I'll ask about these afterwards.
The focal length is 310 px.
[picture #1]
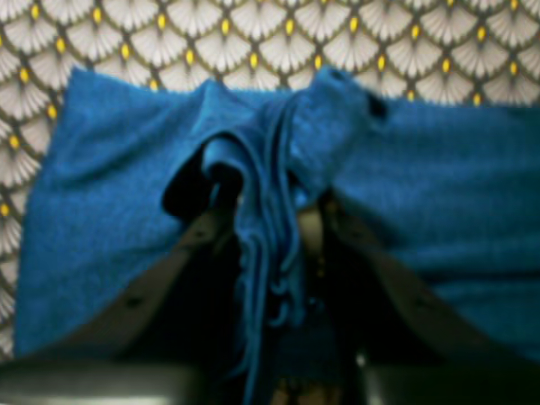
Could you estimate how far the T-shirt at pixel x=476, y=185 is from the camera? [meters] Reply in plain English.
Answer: 0.146 meters, roughly.
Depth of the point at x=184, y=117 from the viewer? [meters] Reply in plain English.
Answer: About 0.152 meters from the camera.
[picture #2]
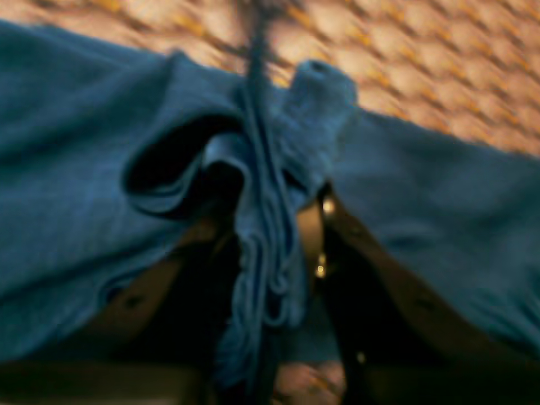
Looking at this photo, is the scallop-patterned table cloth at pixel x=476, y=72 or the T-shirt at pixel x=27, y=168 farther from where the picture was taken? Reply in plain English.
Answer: The scallop-patterned table cloth.
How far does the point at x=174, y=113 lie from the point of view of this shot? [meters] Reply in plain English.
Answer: Its depth is about 0.125 meters.
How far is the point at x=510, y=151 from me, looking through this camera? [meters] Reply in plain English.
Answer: Roughly 0.221 meters.
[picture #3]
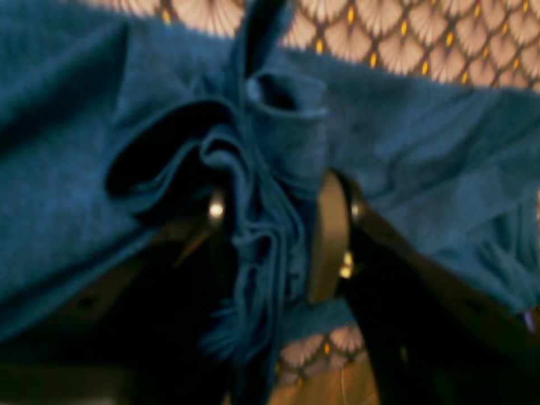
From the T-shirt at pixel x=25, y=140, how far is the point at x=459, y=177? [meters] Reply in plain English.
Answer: Straight line: 0.223 meters.
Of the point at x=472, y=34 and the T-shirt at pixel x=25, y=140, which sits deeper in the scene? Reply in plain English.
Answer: My answer is the point at x=472, y=34.
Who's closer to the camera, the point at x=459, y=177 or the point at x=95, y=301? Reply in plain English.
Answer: The point at x=95, y=301 is nearer the lens.
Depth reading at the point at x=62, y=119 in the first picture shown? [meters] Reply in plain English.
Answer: Depth: 0.175 meters.
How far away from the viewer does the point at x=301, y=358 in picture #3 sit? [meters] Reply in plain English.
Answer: About 0.188 meters.
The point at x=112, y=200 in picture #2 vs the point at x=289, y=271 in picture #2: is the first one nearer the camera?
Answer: no
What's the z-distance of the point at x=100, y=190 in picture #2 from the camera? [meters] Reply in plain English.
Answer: 0.120 meters.
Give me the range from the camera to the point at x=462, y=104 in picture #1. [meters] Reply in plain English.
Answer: Roughly 0.168 meters from the viewpoint.
